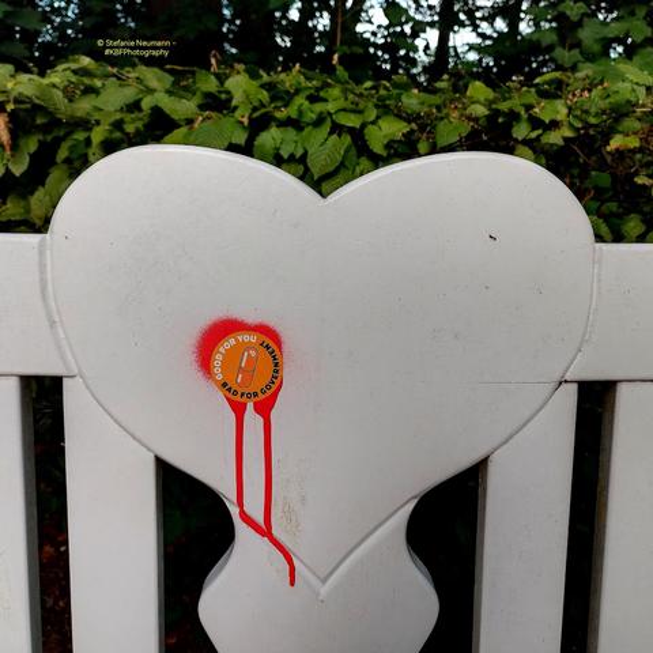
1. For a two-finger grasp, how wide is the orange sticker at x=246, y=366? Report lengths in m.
About 0.050 m across.
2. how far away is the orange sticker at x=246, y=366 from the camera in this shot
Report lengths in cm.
It's roughly 75.5 cm from the lens.
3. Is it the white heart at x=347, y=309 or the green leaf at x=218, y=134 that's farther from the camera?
The farther one is the green leaf.
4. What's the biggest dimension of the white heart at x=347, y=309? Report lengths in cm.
36.6 cm end to end.
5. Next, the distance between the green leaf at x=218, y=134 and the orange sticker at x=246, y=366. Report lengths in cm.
Close to 35.4 cm.
